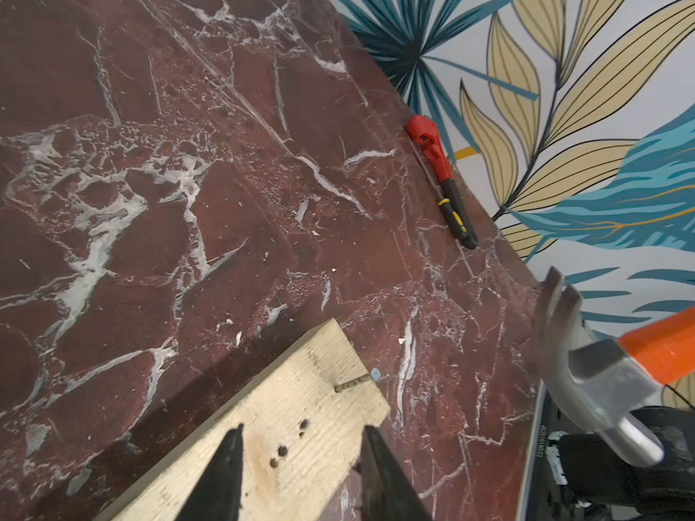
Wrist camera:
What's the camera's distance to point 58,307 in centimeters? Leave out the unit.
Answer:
18.1
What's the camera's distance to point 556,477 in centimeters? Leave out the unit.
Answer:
40.6
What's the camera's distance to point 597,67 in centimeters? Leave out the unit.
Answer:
50.0
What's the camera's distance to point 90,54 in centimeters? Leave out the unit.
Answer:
25.4
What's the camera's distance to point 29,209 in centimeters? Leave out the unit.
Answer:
18.8
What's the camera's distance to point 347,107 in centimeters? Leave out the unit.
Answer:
47.5
